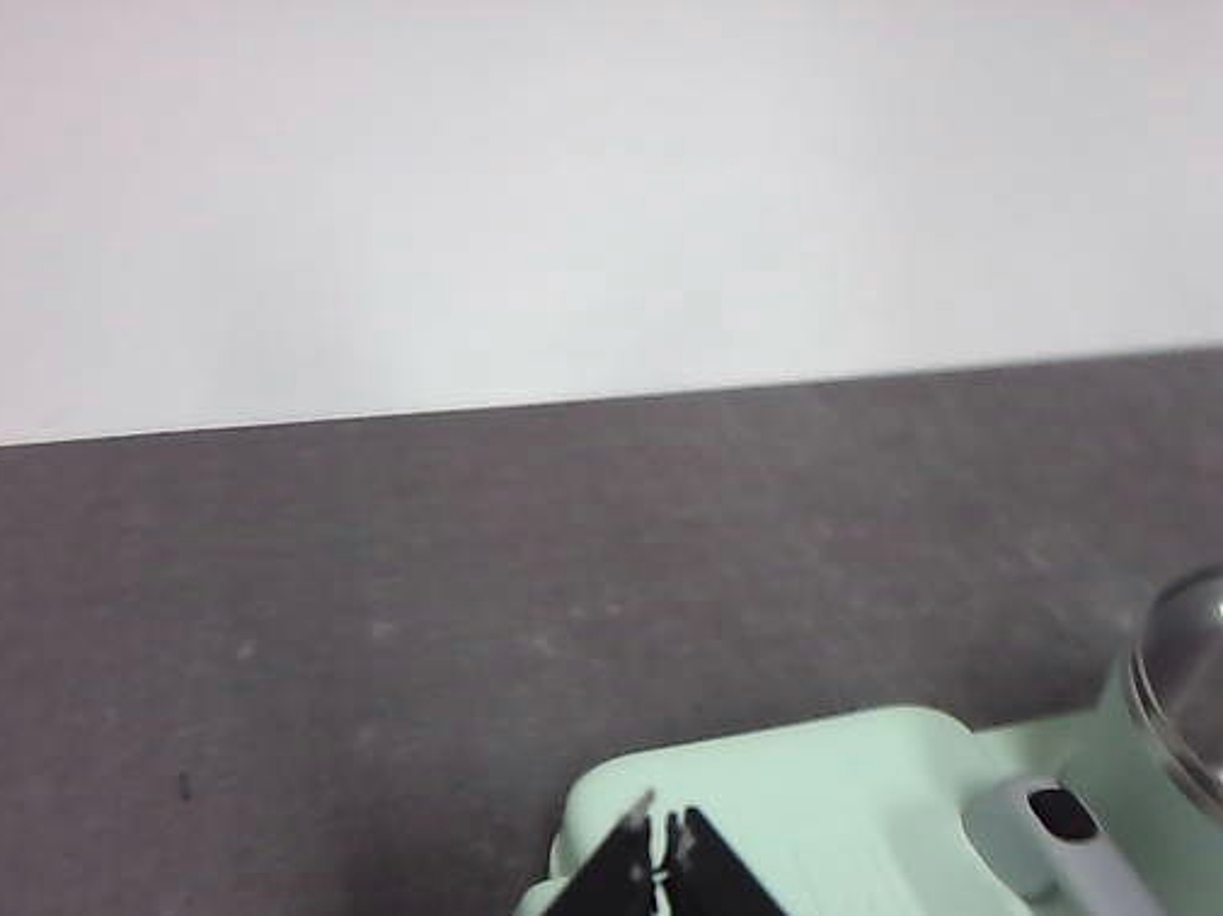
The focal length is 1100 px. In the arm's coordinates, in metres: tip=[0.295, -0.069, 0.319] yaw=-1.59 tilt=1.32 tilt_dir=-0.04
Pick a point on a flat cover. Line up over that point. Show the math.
Flat cover: pixel (839, 849)
Where the gripper would land: below the picture
Gap right in the picture ≈ 0.072 m
Gap up in the picture ≈ 0.169 m
Picture right, in the arm's axes = (cos(yaw), sin(yaw)) = (cos(-1.59), sin(-1.59)) = (-0.019, -1.000)
Picture up, in the arm's axes = (-sin(yaw), cos(yaw)) = (1.000, -0.019)
Move = gap right · picture right + gap up · picture up = 0.072 · (-0.019, -1.000) + 0.169 · (1.000, -0.019) = (0.168, -0.075) m
New position = tip + move = (0.295, -0.069) + (0.168, -0.075) = (0.463, -0.144) m
Length of the move = √(0.168² + (-0.075)²) = 0.184 m
Lined up already (within 0.02 m)? 0.184 ≥ 0.02, so no
